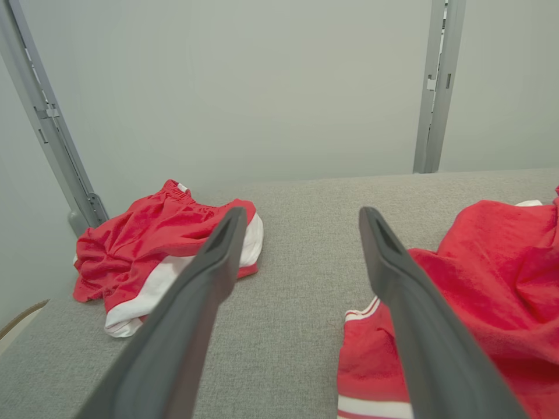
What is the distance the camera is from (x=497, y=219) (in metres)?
0.250

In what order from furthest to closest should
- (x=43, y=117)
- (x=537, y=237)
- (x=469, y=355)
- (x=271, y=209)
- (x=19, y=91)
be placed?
(x=43, y=117) > (x=19, y=91) > (x=271, y=209) > (x=537, y=237) > (x=469, y=355)

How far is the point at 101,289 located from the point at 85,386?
9.7cm

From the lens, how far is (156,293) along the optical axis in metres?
0.264

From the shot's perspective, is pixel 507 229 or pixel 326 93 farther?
pixel 326 93

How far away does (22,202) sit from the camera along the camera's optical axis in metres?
0.605

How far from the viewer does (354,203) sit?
40.3cm

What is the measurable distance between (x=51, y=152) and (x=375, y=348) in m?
0.825

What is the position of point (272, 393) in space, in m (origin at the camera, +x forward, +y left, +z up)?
(0.204, 0.005, -0.132)

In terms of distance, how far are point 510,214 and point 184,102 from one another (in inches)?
28.41

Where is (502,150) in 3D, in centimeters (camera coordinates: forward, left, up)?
(73.6, -60.9, 16.1)

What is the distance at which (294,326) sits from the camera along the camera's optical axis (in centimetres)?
24.4

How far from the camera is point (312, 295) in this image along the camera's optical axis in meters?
0.268

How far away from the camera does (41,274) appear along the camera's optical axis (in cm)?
64.1

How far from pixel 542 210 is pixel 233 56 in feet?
2.184

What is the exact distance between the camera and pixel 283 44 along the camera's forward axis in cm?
65.2

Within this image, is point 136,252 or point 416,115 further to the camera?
point 416,115

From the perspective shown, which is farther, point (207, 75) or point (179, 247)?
point (207, 75)

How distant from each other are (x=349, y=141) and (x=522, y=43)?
0.458m

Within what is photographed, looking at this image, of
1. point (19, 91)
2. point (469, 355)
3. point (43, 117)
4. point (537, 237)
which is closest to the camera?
point (469, 355)

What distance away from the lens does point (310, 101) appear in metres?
0.712

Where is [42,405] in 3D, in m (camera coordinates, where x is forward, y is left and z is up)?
(0.214, 0.180, -0.149)

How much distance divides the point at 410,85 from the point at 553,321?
652 millimetres
